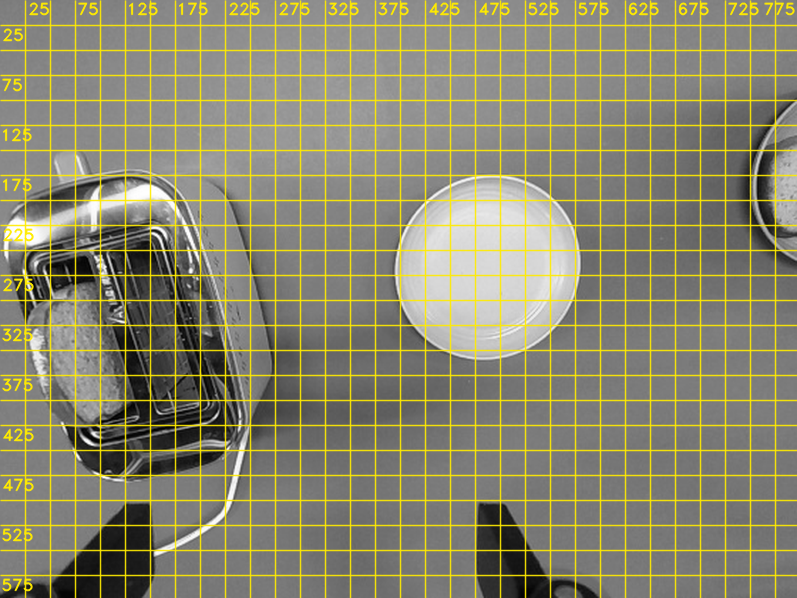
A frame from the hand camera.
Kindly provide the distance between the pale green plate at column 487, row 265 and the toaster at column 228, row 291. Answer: Best guess: 28.7 centimetres.
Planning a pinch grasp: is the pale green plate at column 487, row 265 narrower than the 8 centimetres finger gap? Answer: No.
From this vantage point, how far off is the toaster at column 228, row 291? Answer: Close to 47.7 centimetres.
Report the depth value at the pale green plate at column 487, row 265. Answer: Looks like 60.5 centimetres.
